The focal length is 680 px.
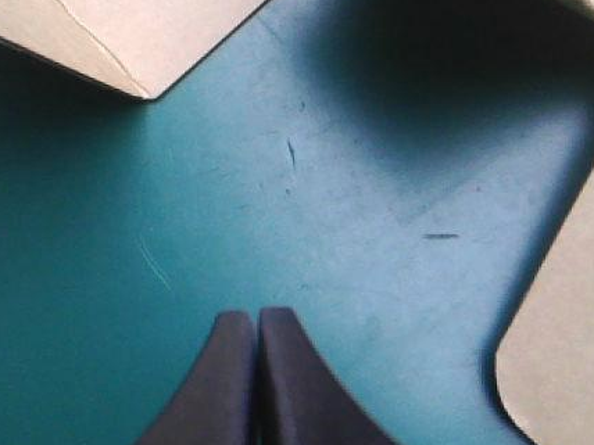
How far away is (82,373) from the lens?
0.201m

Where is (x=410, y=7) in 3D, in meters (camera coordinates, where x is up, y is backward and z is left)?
(0.068, -0.218, -0.036)

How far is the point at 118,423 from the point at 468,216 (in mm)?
118

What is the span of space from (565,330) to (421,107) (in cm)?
7.5

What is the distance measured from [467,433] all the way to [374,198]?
0.227ft

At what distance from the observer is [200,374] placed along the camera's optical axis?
0.094 metres

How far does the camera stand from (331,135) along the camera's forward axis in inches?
8.33

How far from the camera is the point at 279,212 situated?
208 mm

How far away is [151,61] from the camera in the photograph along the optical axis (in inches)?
8.55

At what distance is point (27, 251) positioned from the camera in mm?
208

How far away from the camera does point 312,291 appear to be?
0.204m

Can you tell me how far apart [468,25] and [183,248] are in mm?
112

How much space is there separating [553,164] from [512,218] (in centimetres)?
2.0

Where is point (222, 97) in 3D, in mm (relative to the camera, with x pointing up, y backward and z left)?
(40, -215, 24)

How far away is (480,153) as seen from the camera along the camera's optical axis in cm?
20.9

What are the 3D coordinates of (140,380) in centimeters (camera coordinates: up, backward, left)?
(-4.6, -20.1, 4.5)

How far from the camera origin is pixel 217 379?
92mm

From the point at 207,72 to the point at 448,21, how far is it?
0.255ft
